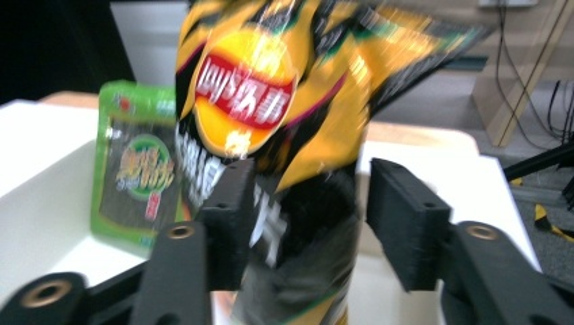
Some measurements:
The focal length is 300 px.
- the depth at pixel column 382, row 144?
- about 368 millimetres
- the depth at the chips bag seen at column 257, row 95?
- about 99 millimetres
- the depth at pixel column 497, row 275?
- about 52 millimetres
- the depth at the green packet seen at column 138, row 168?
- about 240 millimetres
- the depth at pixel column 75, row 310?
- about 49 millimetres
